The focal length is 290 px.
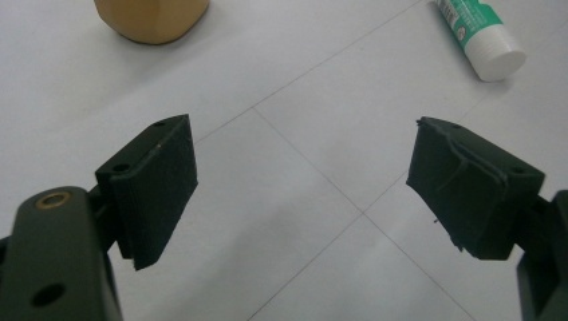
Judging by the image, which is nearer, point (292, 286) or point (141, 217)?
point (141, 217)

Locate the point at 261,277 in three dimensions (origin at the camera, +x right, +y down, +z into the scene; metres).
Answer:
(-0.010, 0.053, 0.132)

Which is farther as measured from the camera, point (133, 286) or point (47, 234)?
point (133, 286)

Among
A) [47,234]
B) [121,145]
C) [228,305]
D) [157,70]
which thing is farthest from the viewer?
[157,70]

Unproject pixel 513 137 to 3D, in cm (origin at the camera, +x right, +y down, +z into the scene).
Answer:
(13.6, -1.4, 17.1)

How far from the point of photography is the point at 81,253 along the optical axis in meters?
0.05

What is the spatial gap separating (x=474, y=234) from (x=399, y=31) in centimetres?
19.0

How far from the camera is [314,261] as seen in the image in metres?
0.14

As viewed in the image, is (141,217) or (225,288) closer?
(141,217)

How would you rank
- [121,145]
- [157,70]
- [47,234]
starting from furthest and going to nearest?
1. [157,70]
2. [121,145]
3. [47,234]

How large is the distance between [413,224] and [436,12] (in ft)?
0.60

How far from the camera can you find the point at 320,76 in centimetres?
19.6

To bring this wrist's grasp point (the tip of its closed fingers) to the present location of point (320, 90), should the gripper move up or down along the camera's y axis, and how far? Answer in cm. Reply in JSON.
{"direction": "up", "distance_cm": 4.1}

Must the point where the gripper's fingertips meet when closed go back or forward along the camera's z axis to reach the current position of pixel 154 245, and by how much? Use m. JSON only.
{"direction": "back", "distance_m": 0.030}

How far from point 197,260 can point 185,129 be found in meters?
0.07

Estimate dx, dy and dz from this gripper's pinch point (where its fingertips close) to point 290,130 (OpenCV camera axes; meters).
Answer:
(-0.001, -0.013, 0.066)

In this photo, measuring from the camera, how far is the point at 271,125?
0.18 meters

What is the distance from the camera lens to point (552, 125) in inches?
6.90

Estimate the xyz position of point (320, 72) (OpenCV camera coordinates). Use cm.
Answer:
(2.5, -6.0, 19.8)

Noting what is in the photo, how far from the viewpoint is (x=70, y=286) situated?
4.7 centimetres

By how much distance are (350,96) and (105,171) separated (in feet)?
0.50

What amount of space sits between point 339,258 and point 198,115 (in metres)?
0.12

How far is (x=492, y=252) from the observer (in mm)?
76

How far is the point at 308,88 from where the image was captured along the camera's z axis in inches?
7.50

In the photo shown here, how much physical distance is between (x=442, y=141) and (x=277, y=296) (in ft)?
0.30

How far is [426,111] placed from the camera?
181mm

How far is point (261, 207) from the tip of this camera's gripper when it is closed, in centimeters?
5.3
